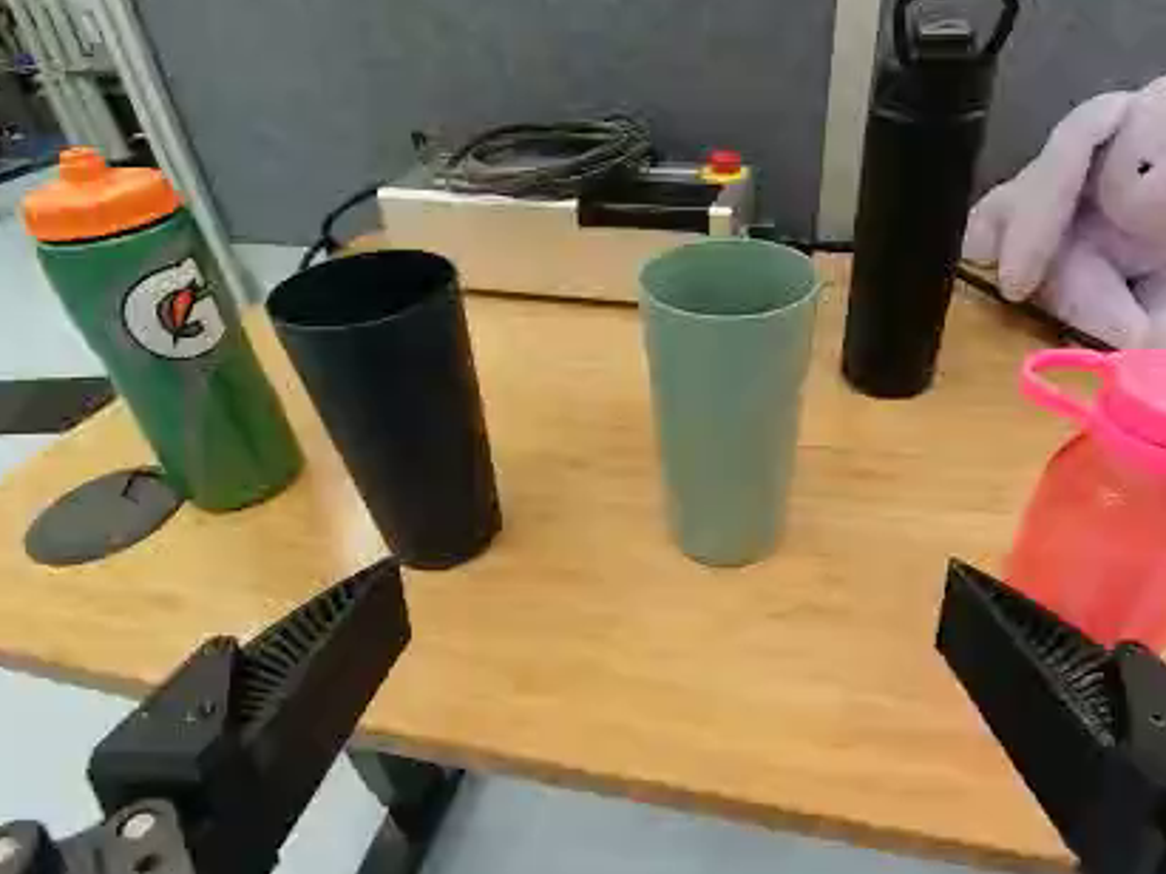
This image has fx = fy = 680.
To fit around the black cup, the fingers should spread 74 millimeters.
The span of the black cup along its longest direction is 169 millimeters.
